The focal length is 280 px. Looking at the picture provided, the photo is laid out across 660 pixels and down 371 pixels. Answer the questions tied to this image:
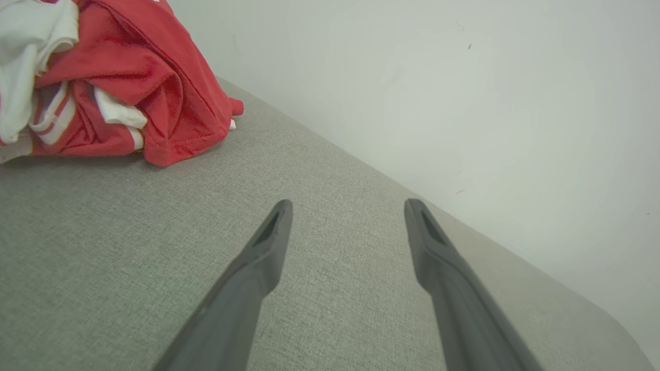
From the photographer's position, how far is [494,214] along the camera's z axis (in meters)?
0.645

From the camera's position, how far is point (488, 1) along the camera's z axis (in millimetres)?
483

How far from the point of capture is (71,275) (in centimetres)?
16.7

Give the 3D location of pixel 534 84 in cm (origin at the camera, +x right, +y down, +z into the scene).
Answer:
(39.5, -19.7, 51.9)

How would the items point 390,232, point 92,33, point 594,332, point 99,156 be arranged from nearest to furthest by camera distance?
point 92,33 < point 99,156 < point 390,232 < point 594,332

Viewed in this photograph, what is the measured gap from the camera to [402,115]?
1.939 ft

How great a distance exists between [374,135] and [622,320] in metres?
0.892

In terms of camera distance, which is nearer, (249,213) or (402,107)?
(249,213)

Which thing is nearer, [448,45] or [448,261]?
[448,261]

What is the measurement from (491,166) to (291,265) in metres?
0.544

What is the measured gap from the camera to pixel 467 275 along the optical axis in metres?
0.073

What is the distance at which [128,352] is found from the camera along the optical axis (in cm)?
15.3

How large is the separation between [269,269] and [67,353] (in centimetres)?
15.0

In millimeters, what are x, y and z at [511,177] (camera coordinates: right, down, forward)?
(407, -19, 600)

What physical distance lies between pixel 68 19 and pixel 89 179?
111 mm

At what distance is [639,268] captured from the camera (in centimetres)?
62.7

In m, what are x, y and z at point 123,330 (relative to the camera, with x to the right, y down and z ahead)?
(-0.121, 0.085, 0.160)

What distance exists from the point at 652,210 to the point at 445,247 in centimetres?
85.5

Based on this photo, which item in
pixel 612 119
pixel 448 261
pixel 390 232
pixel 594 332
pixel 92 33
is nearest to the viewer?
pixel 448 261

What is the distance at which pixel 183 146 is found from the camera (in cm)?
26.9

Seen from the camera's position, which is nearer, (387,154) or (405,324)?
(405,324)

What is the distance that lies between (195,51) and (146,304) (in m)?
0.210

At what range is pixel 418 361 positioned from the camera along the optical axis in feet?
0.722
